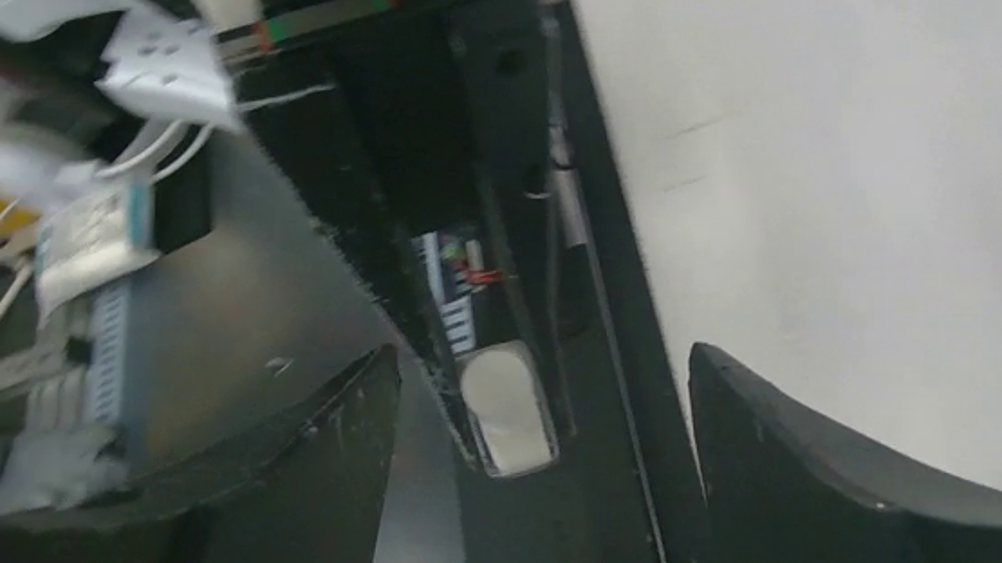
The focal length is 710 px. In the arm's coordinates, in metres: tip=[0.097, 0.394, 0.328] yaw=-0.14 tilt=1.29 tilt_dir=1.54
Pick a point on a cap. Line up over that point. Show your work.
Cap: pixel (508, 410)
Where the gripper would land: (742, 491)
Error right in the image: about -0.023 m
Error up in the image: about -0.003 m
Image right, in the arm's axes = (cos(yaw), sin(yaw)) = (cos(-0.14), sin(-0.14)) = (0.990, -0.140)
Image up, in the arm's axes = (-sin(yaw), cos(yaw)) = (0.140, 0.990)
Move = error right * image right + error up * image up = -0.023 * (0.990, -0.140) + (-0.003) * (0.140, 0.990) = (-0.023, 0.000) m
Target = tip + move = (0.097, 0.394) + (-0.023, 0.000) = (0.074, 0.394) m
Distance to move = sqrt((-0.023)^2 + 0.000^2) = 0.023 m
Lined up to begin with (within 0.02 m)? 0.023 >= 0.02, so no
